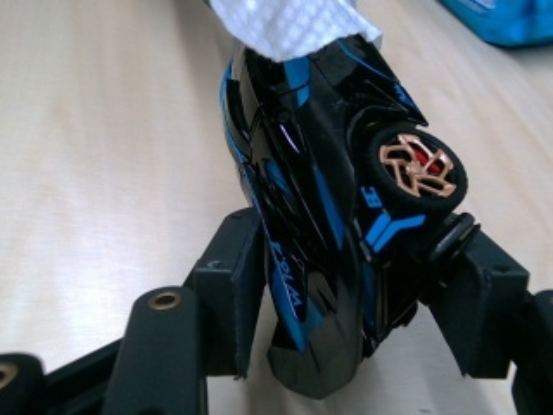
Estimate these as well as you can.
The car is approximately 0.045 m in width.
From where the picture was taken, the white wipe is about 0.083 m away.
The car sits 0.068 m from the camera.
